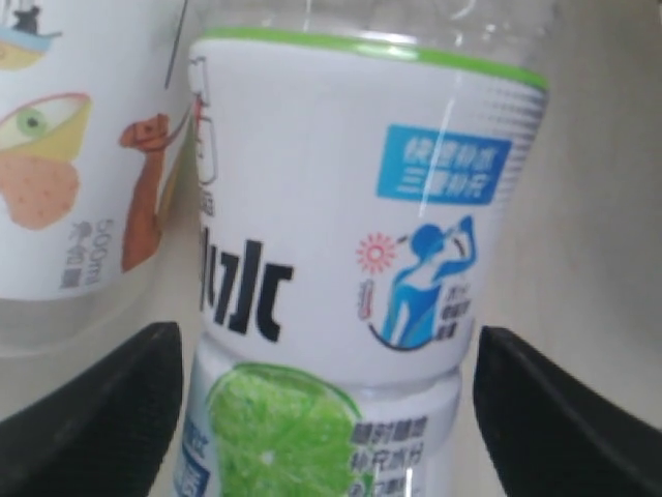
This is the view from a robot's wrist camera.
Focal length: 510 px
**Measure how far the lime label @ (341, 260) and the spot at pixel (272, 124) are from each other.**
2.4 centimetres.

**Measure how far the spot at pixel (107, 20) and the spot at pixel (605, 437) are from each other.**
10.3 centimetres.

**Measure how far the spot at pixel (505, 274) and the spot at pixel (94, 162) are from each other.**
11.1 centimetres.

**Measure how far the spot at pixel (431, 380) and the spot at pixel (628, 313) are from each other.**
8.9 centimetres.

